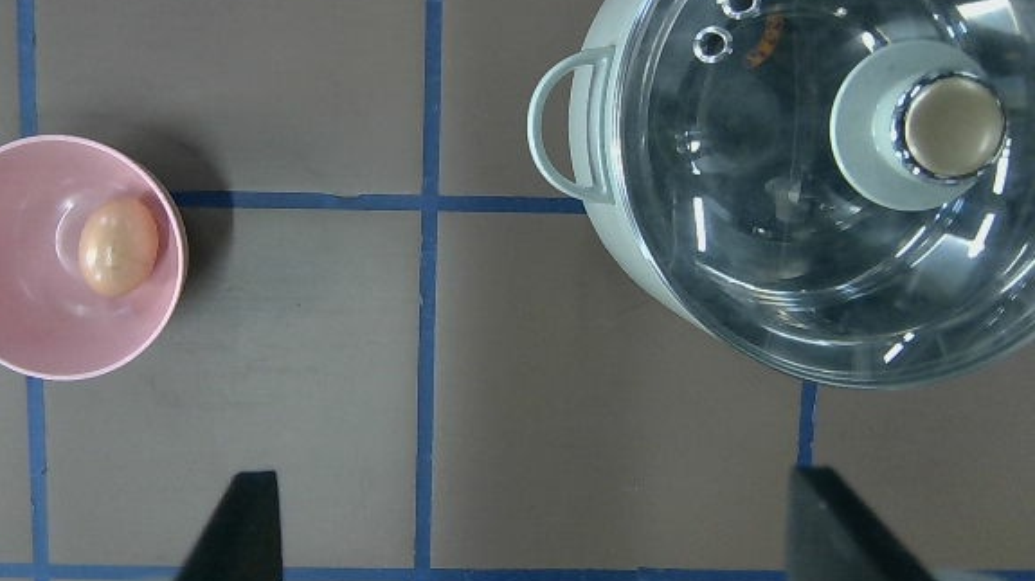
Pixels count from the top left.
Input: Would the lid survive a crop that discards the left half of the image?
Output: Yes.
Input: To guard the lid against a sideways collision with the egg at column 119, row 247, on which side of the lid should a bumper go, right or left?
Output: Left.
